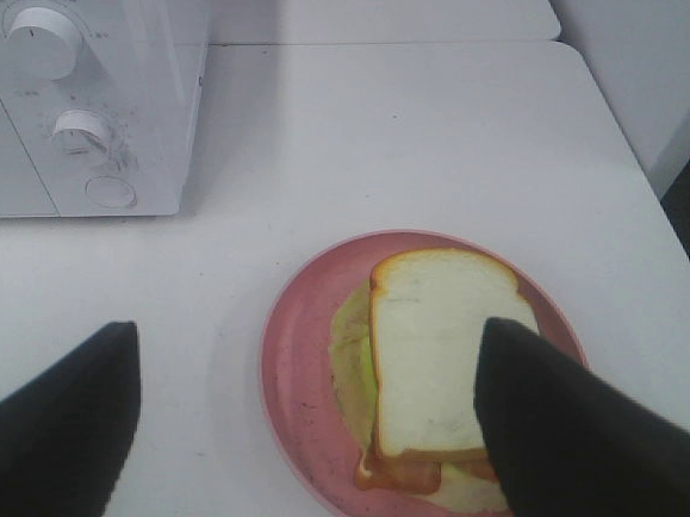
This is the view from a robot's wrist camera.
Relative to the round button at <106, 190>, is the gripper positioned on the left or the right in this image? Answer: right
Is the white timer knob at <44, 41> to the right or left of the gripper in the image? Answer: left
To reach the white timer knob, does the plate at <317, 446> need to go left or right, judging by the image? Answer: left
To get to the round button, what vertical direction in the photo does the plate at <317, 446> need to move in? Answer: up
Starting at the plate at <317, 446> in the picture, would you move down or up to reach the white timer knob? Answer: up
Does a 200mm forward stroke of the gripper leave the fingertips short of the round button? Answer yes or no. Answer: yes
